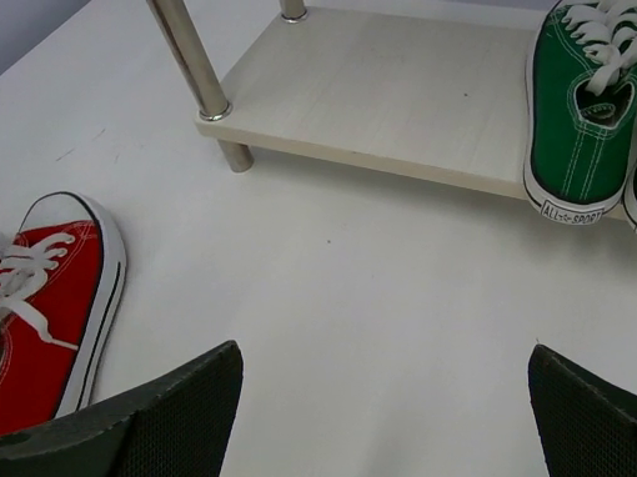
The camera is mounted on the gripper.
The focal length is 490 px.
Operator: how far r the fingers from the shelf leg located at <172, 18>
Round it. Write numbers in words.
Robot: Fourteen inches.
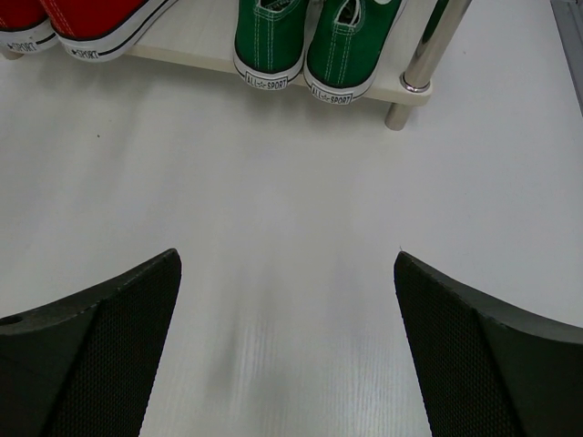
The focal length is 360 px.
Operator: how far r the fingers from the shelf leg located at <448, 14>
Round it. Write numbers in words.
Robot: Ten inches.
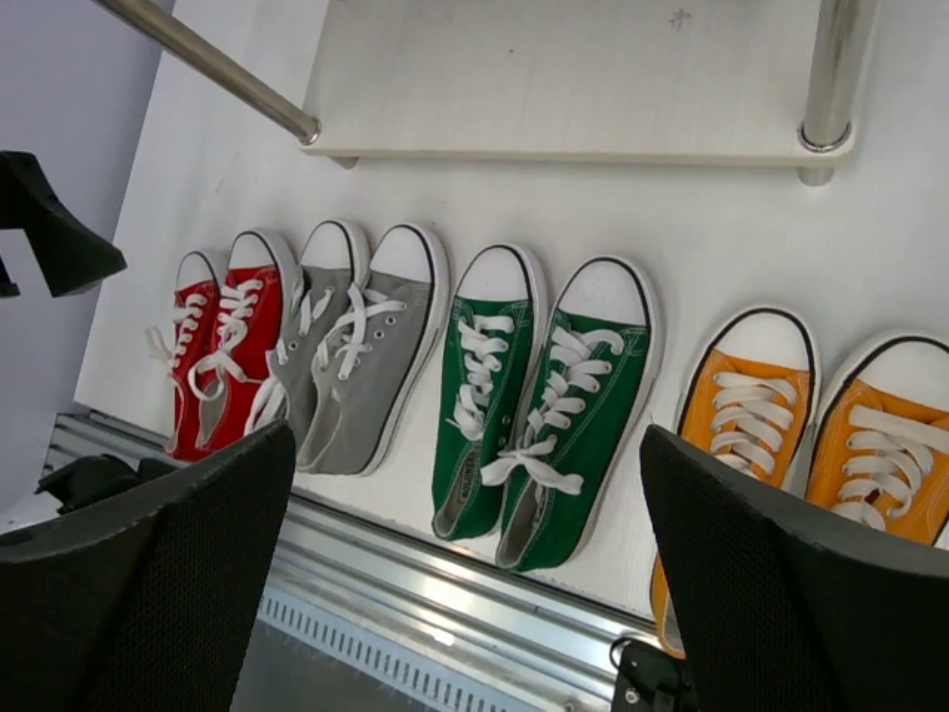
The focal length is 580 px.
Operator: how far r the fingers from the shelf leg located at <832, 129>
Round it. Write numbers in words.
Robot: Fourteen inches.
